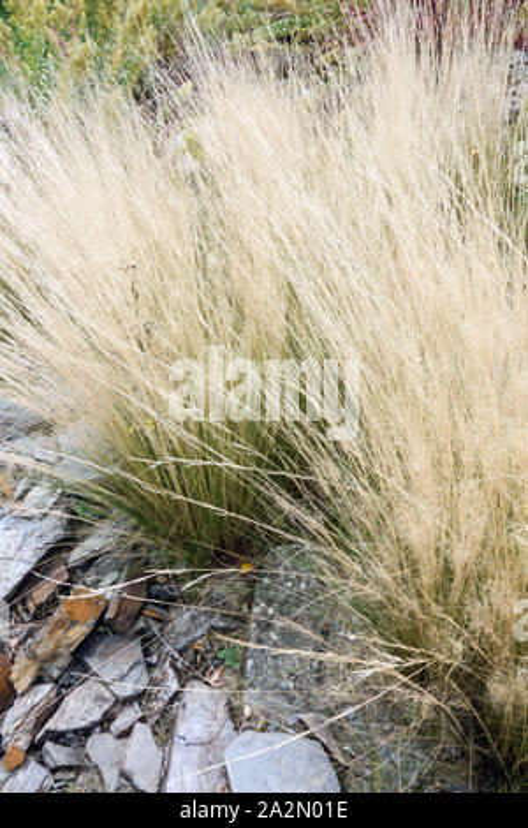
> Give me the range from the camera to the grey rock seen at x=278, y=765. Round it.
46 inches
